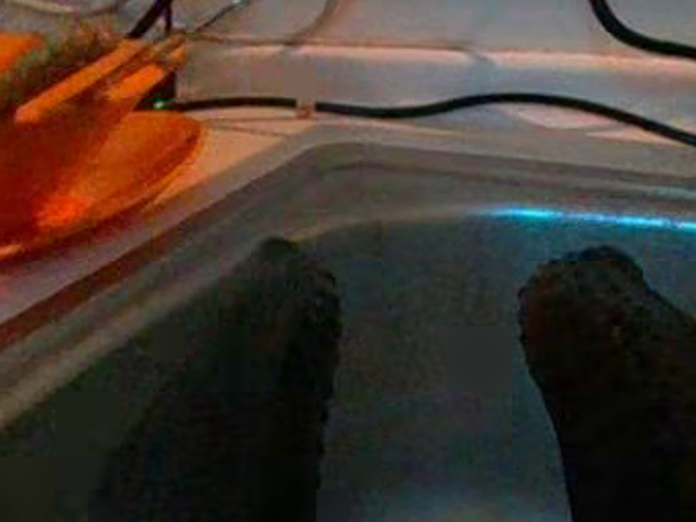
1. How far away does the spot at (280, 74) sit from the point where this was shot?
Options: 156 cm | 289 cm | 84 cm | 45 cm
45 cm
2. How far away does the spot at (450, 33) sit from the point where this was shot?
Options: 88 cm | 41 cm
41 cm
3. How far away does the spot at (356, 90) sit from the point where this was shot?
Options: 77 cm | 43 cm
43 cm
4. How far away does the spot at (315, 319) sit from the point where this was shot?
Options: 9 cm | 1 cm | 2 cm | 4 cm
9 cm
